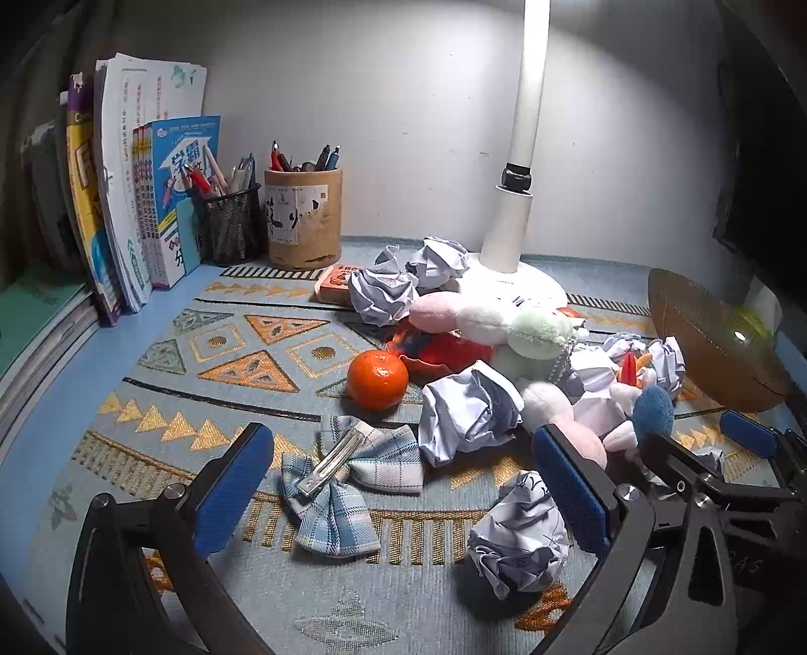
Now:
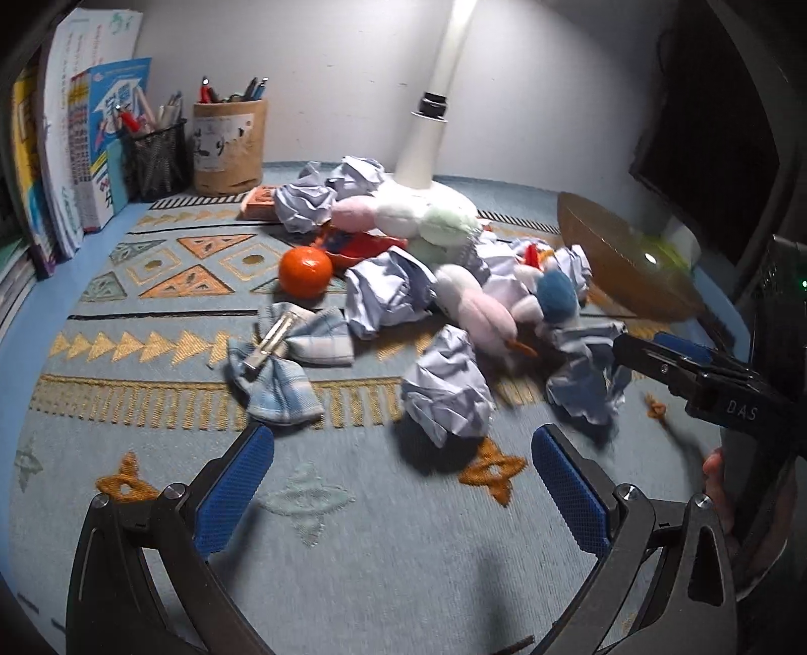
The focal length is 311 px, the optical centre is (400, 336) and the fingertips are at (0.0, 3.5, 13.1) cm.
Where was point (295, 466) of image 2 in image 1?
[341, 597]
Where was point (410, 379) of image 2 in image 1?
[481, 531]
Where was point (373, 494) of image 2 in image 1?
[418, 634]
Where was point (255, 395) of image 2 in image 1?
[307, 522]
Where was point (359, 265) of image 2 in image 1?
[438, 383]
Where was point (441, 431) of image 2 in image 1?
[505, 589]
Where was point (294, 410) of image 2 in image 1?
[347, 545]
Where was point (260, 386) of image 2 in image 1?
[312, 513]
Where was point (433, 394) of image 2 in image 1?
[503, 550]
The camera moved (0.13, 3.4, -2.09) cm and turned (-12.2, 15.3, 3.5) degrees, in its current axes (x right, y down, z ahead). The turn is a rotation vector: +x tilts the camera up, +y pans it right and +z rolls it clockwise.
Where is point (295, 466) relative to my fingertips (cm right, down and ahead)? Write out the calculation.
In image 1: (341, 597)
Lens distortion: too large to triangulate
Estimated depth ~ 13.5 cm
Right of the camera ~ -5.1 cm
Down from the camera ~ 6.3 cm
Offset = (right, down, depth) - fingertips = (-5.1, 6.3, 13.5) - (0.0, 3.5, 13.1) = (-5.1, 2.8, 0.4) cm
Between the fingers? no
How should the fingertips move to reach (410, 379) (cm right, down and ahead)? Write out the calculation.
In image 1: (481, 531)
Lens distortion: too large to triangulate
Estimated depth ~ 14.7 cm
Right of the camera = (x - centre x) * depth / focal length = (410 - 400) * 14.7 / 311 = 0.5 cm
Down from the camera = (y - centre y) * depth / focal length = (379 - 336) * 14.7 / 311 = 2.0 cm
Offset = (right, down, depth) - fingertips = (0.5, 2.0, 14.7) - (0.0, 3.5, 13.1) = (0.5, -1.5, 1.6) cm
Between the fingers? no
